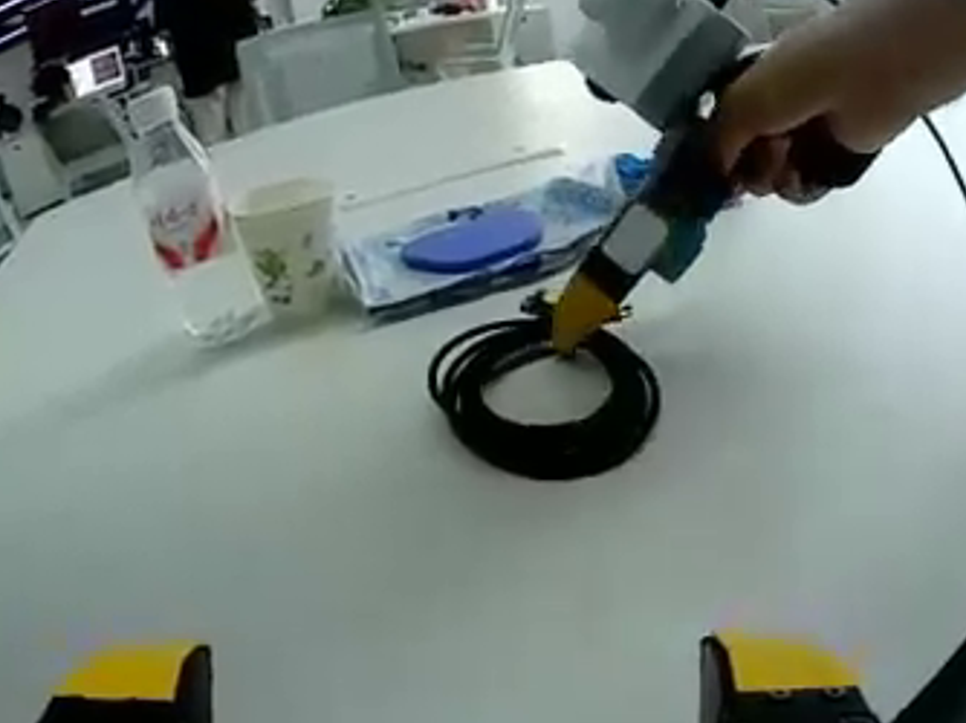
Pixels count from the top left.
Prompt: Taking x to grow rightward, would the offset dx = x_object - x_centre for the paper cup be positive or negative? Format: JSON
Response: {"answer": "negative"}

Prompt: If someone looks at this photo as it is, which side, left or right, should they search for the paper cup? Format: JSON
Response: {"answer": "left"}

